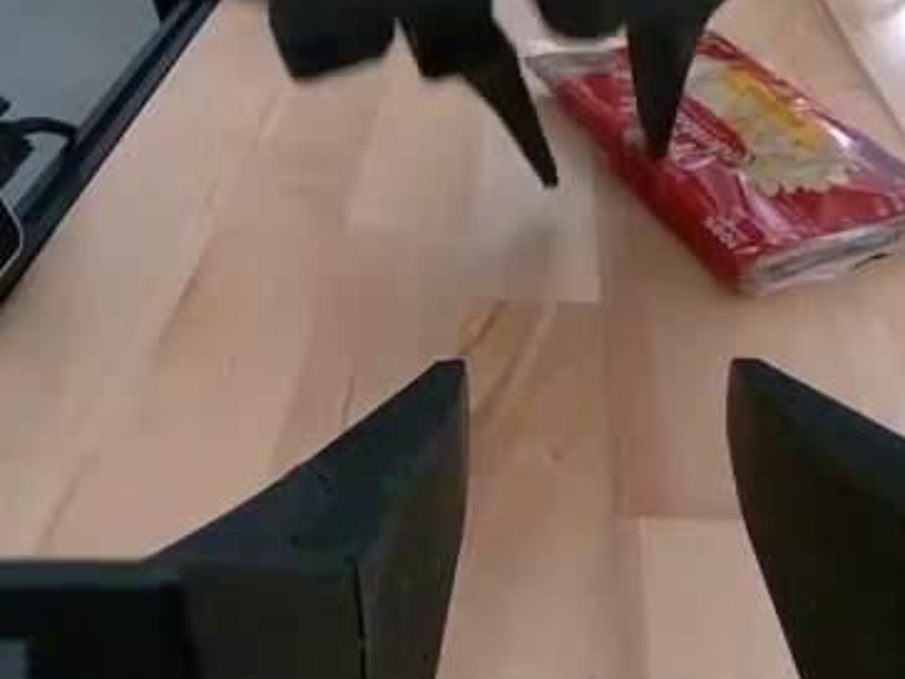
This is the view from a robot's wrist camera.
[request] Is the red popcorn bag at 781,195 within a radius of 30 cm around the gripper fingertips?
[reply] yes
